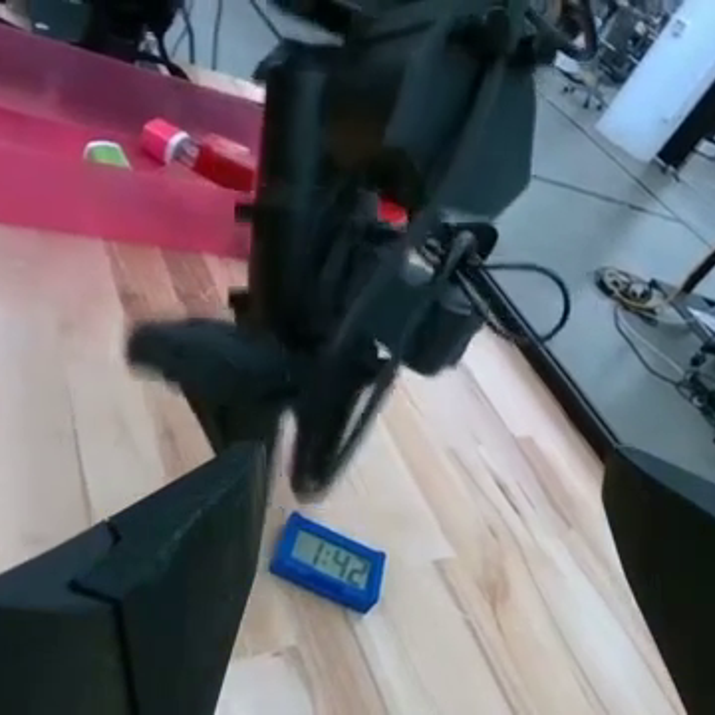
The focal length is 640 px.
**In tool terms, how much left/right and up/down until the tool tip points at the blue rectangular plastic clock? Report lengths in millimetres.**
41 to the left, 174 down

**How far must the jaws travel forward to reach the level of the blue rectangular plastic clock? Report lengths in millimetres.**
198

